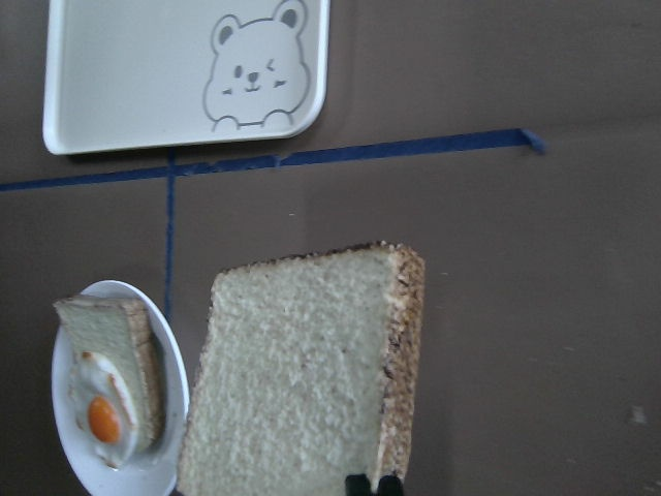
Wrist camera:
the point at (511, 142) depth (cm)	27.7
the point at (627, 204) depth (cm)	24.5
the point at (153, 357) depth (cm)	39.5
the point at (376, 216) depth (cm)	32.1
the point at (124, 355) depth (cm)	38.7
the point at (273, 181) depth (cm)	37.1
